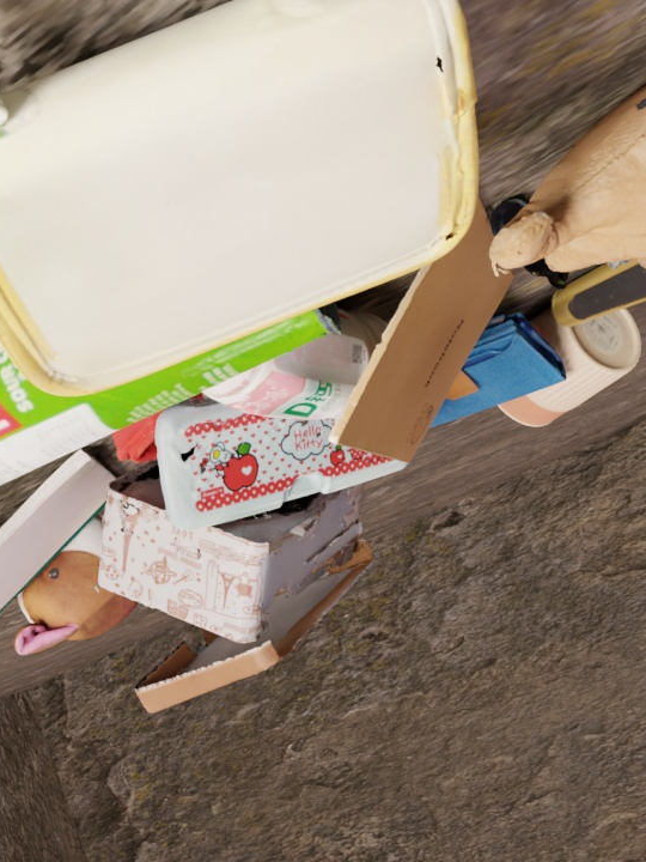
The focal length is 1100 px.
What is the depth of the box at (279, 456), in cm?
73.5
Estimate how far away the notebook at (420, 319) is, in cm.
64.6
